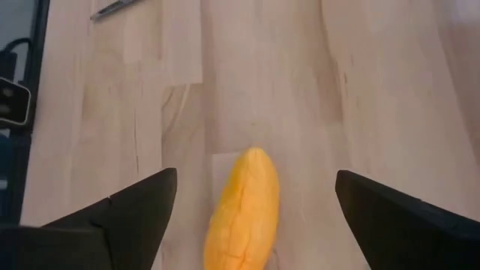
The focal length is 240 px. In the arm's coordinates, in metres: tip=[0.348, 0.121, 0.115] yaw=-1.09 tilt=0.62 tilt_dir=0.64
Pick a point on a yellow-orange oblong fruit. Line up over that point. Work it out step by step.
Yellow-orange oblong fruit: pixel (244, 214)
Where the gripper would land: (263, 186)
Error right in the image ≈ -0.015 m
Error up in the image ≈ -0.019 m
Image right, in the arm's axes = (cos(yaw), sin(yaw)) = (cos(-1.09), sin(-1.09)) = (0.462, -0.887)
Image up, in the arm's axes = (-sin(yaw), cos(yaw)) = (0.887, 0.462)
Move = error right * image right + error up * image up = -0.015 * (0.462, -0.887) + (-0.019) * (0.887, 0.462) = (-0.024, 0.005) m
Goal = tip + move = (0.348, 0.121) + (-0.024, 0.005) = (0.324, 0.126) m
Distance to move = sqrt((-0.024)^2 + 0.005^2) = 0.025 m
Lined up before the move (within 0.02 m)? 0.025 >= 0.02, so no
